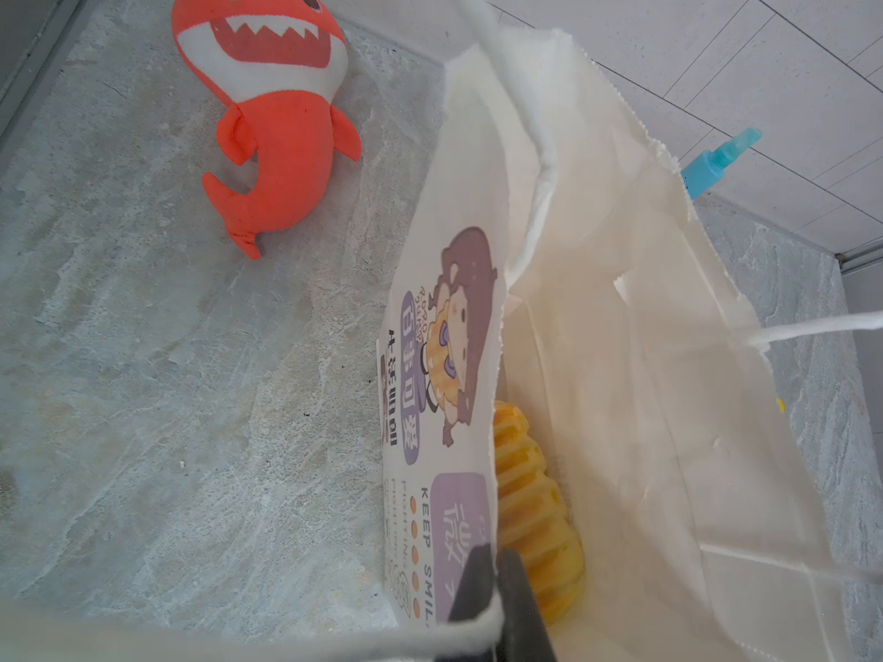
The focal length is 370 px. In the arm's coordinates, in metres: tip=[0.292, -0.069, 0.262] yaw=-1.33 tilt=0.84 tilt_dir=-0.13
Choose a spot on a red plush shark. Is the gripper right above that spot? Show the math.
Red plush shark: pixel (264, 51)
Spot straight below the gripper: (435, 537)
Offset right in the image ≈ -0.117 m
Offset up in the image ≈ 0.312 m
Image right, in the arm's axes = (cos(yaw), sin(yaw)) = (cos(-1.33), sin(-1.33)) = (0.238, -0.971)
Image up, in the arm's axes = (-sin(yaw), cos(yaw)) = (0.971, 0.238)
Move = offset right × image right + offset up × image up = -0.117 × (0.238, -0.971) + 0.312 × (0.971, 0.238) = (0.275, 0.188) m
Goal = tip + move = (0.292, -0.069) + (0.275, 0.188) = (0.567, 0.119) m
Length of the move = √(0.275² + 0.188²) = 0.333 m
Lined up (within 0.02 m)? 0.333 ≥ 0.02, so no
